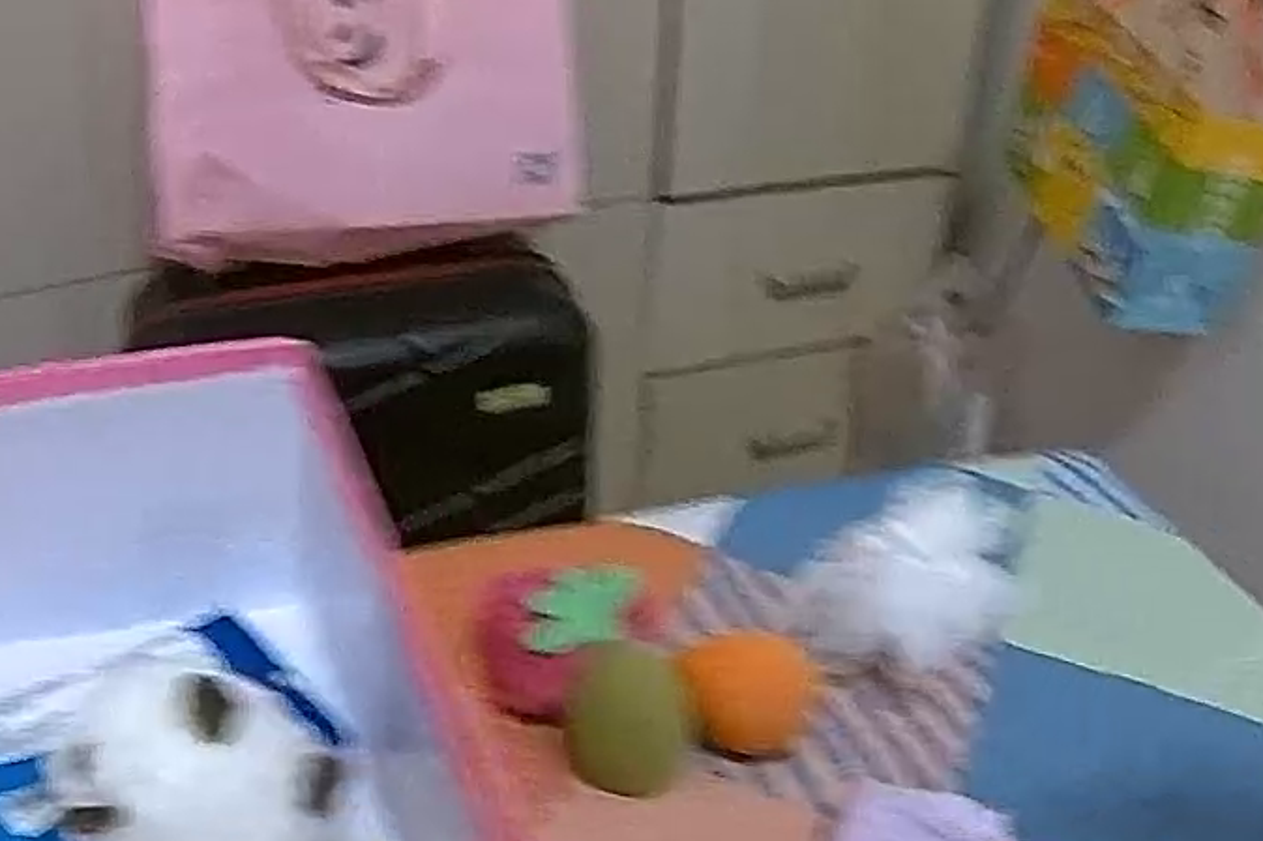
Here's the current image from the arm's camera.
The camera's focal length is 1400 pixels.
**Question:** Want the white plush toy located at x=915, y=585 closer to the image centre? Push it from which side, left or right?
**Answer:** right

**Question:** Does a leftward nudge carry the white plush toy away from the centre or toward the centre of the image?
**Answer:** toward the centre

